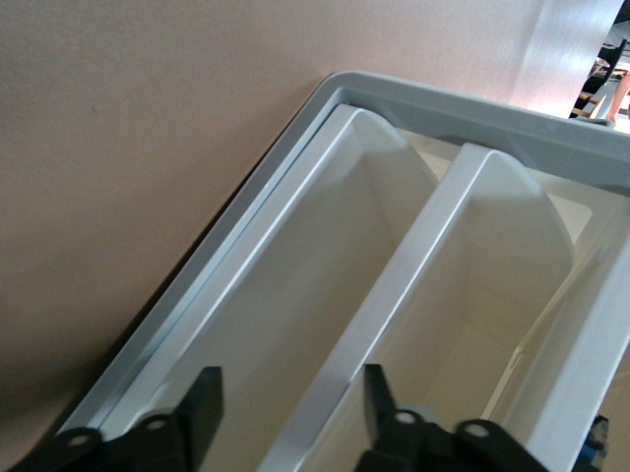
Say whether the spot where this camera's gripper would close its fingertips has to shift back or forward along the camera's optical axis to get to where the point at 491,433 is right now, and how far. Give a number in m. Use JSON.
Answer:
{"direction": "back", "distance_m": 0.062}

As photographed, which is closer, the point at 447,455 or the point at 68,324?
the point at 447,455

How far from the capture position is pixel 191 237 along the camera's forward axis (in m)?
0.169

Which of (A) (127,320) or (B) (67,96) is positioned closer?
(B) (67,96)

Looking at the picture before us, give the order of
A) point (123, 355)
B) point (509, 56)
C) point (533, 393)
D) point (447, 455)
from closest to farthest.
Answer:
1. point (447, 455)
2. point (533, 393)
3. point (123, 355)
4. point (509, 56)

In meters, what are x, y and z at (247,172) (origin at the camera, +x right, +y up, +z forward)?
(-0.033, 0.032, 0.178)

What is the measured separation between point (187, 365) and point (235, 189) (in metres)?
0.080

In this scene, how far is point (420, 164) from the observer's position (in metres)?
0.186

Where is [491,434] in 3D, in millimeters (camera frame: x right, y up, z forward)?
(47, -52, 102)

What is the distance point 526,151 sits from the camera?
0.155 metres

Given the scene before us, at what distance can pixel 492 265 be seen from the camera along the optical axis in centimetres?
22.9

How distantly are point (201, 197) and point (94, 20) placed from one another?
0.073 m

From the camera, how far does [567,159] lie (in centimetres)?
14.6

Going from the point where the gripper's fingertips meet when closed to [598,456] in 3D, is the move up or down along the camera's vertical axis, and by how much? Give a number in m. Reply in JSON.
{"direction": "down", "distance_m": 0.039}

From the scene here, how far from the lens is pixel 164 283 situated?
169 millimetres

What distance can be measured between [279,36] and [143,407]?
159 mm

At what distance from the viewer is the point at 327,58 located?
18.7 centimetres

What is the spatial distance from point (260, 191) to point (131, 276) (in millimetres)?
64

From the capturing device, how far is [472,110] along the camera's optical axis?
0.512 ft

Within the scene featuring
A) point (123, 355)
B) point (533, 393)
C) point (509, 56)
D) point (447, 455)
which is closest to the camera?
point (447, 455)

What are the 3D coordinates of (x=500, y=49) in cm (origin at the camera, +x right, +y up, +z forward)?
(17.9, 18.8, 37.2)

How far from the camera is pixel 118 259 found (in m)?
0.145

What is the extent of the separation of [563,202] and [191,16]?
0.542ft

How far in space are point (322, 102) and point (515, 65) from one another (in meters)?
0.358

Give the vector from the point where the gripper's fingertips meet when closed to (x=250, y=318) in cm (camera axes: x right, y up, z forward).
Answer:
(-2.2, 2.5, 1.6)

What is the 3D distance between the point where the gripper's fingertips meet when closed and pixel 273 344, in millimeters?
42

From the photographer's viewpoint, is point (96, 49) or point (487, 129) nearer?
point (96, 49)
